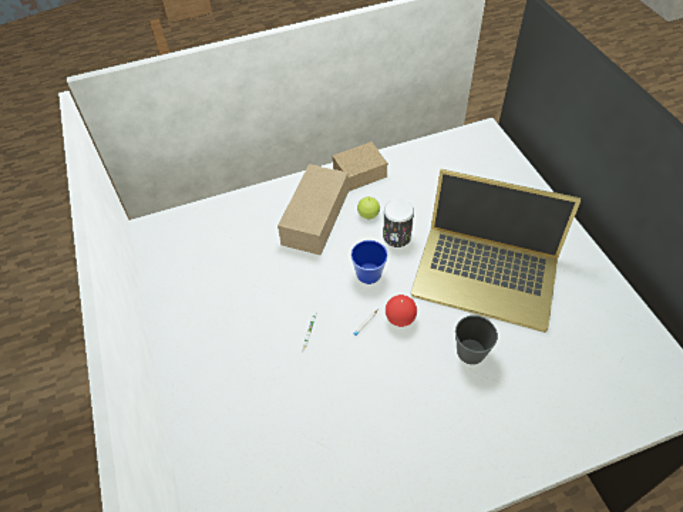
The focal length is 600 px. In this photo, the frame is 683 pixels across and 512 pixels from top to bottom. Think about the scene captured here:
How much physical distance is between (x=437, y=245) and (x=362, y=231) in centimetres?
19.8

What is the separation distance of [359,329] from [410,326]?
11.9cm

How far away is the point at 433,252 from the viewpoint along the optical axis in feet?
4.968

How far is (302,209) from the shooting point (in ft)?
4.975

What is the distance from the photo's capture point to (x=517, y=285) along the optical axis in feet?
4.762

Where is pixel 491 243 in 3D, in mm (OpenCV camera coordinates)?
(378, -32, 1525)

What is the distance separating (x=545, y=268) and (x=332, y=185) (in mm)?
566

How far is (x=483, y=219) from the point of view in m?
1.481

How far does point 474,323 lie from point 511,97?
76.7cm

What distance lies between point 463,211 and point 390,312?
323 mm

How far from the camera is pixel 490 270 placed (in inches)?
58.16

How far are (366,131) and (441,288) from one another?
0.673 metres

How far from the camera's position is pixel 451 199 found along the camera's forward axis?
1468 millimetres

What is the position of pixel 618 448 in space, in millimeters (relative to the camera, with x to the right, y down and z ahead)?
(549, 380, 1234)

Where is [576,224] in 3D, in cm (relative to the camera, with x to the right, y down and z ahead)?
(61.0, -8.4, 157.1)

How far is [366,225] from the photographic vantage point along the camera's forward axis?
158.7cm

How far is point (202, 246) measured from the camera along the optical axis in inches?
61.36

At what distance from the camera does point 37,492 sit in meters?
2.063
